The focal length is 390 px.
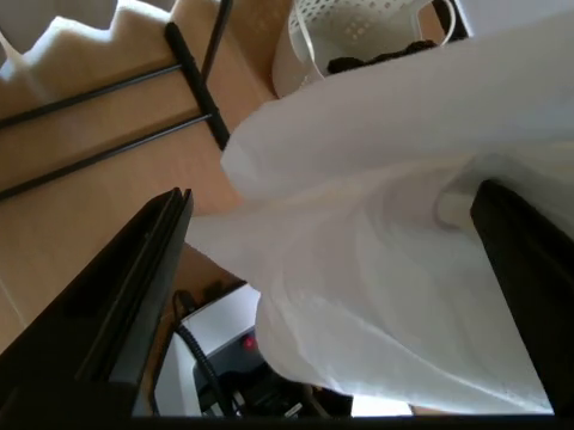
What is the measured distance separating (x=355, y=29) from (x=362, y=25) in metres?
0.030

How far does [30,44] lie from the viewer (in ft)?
3.283

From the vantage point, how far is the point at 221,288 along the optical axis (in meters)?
1.131

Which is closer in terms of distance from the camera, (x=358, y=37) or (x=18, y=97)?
(x=18, y=97)

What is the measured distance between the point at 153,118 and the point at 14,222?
44.1cm

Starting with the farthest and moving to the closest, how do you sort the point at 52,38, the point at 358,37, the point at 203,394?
the point at 358,37
the point at 52,38
the point at 203,394

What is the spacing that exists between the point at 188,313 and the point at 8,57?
0.802 m

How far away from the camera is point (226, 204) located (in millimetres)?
1171

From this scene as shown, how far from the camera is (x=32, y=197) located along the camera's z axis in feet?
3.333

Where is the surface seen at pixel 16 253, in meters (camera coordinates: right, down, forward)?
(-0.673, 0.097, 0.993)

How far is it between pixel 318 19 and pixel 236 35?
10.38 inches

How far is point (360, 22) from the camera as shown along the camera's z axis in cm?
121.4

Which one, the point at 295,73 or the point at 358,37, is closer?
the point at 295,73

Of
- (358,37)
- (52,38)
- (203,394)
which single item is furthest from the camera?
(358,37)

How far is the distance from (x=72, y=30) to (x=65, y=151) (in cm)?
33.5

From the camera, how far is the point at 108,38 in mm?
1108

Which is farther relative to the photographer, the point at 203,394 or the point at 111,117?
the point at 111,117

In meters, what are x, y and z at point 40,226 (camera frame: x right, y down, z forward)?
(-0.628, 0.029, 1.016)

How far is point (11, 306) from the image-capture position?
981 millimetres

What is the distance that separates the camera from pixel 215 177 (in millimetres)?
1167

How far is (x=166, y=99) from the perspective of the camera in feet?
3.756

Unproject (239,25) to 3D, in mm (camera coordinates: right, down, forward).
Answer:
(-148, -601, 1242)

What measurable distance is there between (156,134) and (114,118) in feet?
0.381
